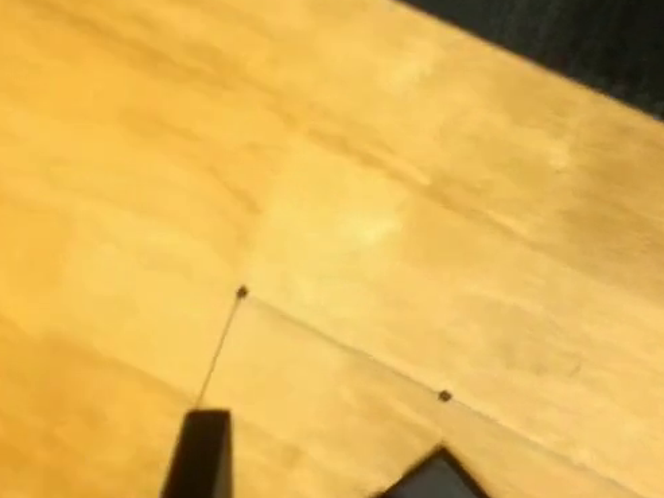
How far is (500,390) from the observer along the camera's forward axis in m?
0.425

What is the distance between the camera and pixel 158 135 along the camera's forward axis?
1.455 ft

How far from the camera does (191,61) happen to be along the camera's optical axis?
43.3 centimetres

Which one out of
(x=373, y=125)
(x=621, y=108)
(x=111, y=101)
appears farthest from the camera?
(x=111, y=101)

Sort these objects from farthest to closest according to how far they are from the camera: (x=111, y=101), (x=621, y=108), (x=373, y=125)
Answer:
(x=111, y=101) → (x=373, y=125) → (x=621, y=108)

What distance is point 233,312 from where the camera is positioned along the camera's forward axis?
17.75 inches

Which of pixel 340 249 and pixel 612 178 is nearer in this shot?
pixel 612 178

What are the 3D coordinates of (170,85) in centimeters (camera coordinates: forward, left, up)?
(43.8, 7.1, 7.1)

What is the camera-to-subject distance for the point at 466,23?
1.205 m

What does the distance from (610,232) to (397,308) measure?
0.094 metres

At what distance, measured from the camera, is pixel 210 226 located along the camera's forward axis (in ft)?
1.462

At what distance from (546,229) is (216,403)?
173 mm

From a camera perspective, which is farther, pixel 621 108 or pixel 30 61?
pixel 30 61

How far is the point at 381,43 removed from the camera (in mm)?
410

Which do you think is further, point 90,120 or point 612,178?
point 90,120

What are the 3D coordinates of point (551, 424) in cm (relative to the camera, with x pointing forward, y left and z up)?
(42.2, -9.4, -7.6)

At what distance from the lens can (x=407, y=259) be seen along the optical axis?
0.425 m

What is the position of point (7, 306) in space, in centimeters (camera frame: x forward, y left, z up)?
(48.2, 16.0, -2.8)

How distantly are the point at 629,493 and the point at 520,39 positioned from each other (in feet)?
2.795

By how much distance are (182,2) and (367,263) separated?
5.39 inches

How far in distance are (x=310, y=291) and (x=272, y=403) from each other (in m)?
0.058

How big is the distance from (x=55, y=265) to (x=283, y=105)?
0.138 metres

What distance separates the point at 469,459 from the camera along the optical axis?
1.427 ft
